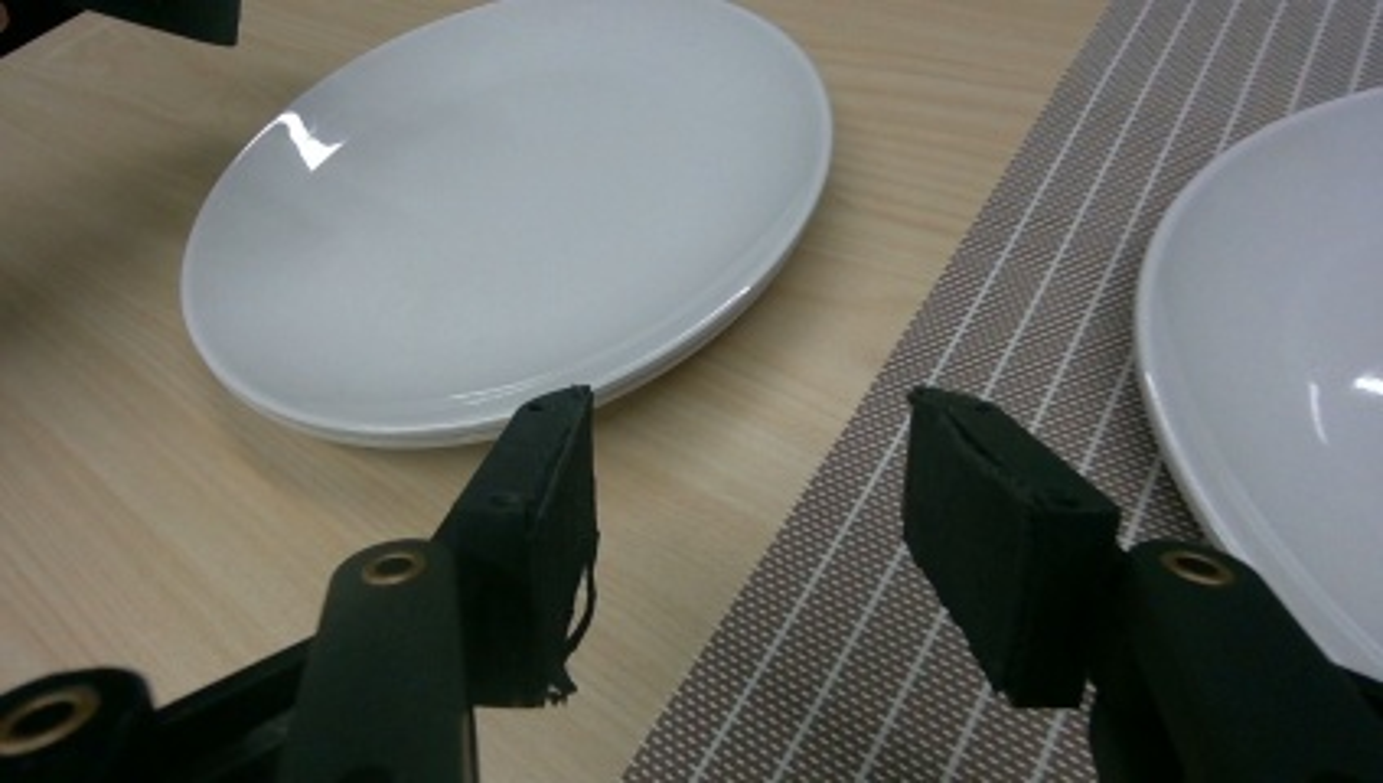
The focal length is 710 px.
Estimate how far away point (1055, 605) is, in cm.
7.1
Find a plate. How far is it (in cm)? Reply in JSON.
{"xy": [510, 213], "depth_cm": 23.5}
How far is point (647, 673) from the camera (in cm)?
14.7
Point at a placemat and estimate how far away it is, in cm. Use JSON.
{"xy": [833, 693], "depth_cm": 13.9}
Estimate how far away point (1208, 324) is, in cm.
16.6
